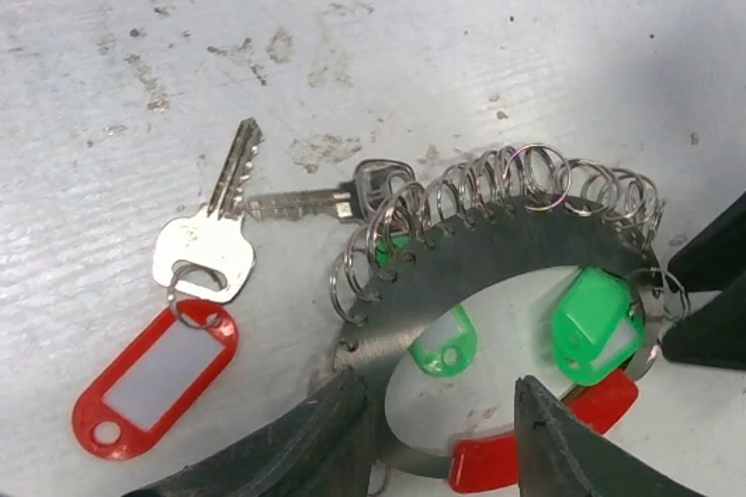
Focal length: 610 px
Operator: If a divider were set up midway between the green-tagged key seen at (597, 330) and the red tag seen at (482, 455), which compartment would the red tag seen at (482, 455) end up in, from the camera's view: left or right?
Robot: left
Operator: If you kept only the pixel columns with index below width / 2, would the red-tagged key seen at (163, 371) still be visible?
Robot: yes
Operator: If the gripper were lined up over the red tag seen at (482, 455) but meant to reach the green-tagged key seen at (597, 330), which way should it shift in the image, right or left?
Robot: right
